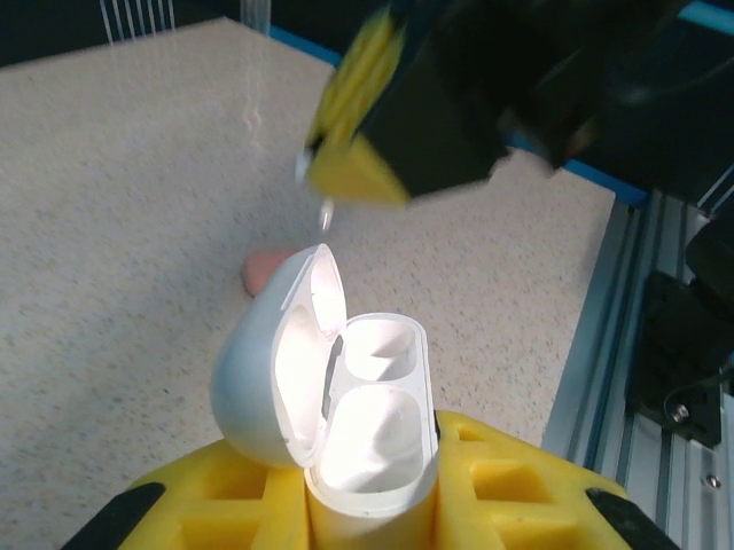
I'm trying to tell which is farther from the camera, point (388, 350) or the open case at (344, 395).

point (388, 350)

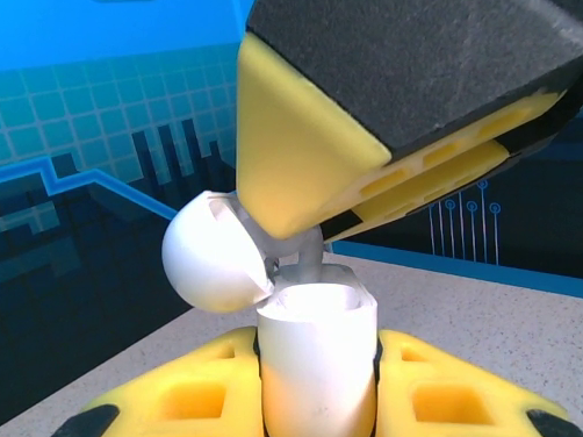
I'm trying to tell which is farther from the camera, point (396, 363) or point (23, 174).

point (23, 174)

